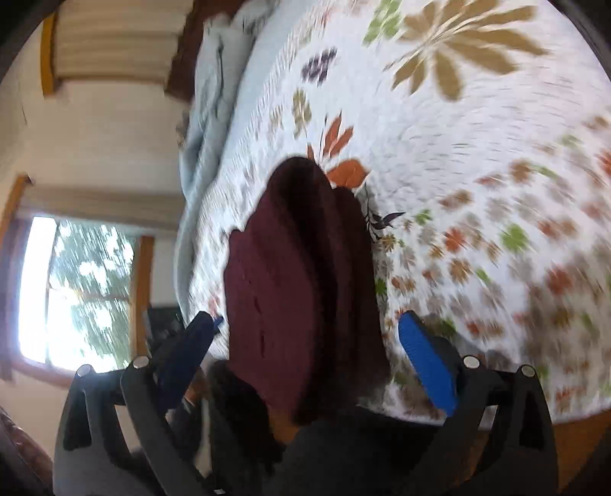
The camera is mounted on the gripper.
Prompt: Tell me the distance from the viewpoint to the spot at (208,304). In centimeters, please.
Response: About 81.2 centimeters

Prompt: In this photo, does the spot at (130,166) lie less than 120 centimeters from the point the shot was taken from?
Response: No

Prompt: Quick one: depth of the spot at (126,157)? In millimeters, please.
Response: About 1684 millimeters

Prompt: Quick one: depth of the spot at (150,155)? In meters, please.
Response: About 1.868 meters

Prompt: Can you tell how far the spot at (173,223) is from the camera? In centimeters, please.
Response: About 173.9 centimeters

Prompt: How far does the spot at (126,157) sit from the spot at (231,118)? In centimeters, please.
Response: About 156.4 centimeters

